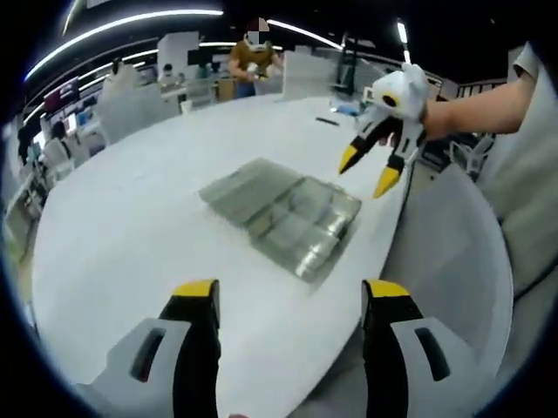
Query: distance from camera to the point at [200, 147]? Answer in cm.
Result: Its depth is about 52.9 cm.
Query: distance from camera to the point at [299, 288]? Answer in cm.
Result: Its depth is about 22.7 cm.
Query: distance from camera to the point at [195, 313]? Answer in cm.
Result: Its depth is about 6.7 cm.
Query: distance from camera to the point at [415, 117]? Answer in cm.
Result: Its depth is about 19.0 cm.
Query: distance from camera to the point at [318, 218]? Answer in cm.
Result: Its depth is about 28.4 cm.
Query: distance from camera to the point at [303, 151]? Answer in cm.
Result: Its depth is about 53.2 cm.
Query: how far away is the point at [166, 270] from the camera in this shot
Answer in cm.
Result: 22.2 cm or so.
